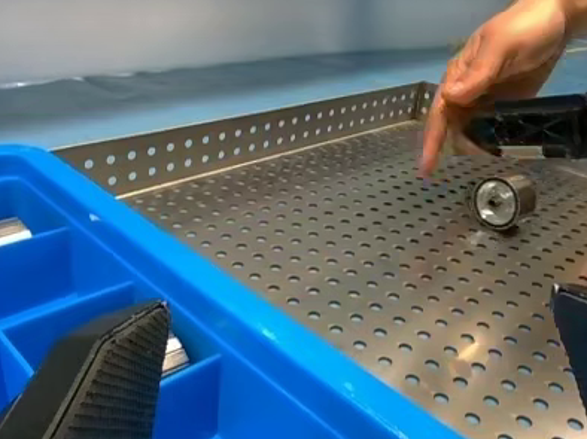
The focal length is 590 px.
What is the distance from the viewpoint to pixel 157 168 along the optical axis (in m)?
0.412

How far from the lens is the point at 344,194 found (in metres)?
0.426

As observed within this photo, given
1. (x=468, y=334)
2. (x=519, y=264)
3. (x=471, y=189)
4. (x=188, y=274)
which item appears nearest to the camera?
(x=188, y=274)

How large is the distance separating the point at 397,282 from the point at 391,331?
0.047 metres

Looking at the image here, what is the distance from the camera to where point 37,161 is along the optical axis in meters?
0.286

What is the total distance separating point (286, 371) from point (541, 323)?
179 millimetres

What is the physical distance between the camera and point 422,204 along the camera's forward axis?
1.368ft

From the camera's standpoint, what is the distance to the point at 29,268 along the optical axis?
0.256 metres

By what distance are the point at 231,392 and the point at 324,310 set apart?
0.108 meters

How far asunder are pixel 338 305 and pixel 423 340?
47 mm

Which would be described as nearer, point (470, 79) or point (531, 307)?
point (531, 307)

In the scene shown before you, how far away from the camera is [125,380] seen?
0.086 m

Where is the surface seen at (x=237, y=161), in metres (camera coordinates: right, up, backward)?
(-0.043, 0.044, -0.459)

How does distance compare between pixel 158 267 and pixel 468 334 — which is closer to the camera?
pixel 158 267

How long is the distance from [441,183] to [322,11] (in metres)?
0.443

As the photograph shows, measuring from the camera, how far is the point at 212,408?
0.198 meters

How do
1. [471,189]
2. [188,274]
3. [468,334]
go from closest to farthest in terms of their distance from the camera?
[188,274], [468,334], [471,189]

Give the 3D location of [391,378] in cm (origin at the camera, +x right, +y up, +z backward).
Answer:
(4.2, -6.9, -25.1)

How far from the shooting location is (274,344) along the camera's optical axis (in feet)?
0.568

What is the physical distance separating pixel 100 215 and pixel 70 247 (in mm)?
35

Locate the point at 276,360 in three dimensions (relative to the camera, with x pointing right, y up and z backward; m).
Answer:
(-0.005, -0.042, -0.173)

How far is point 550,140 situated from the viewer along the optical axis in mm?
324
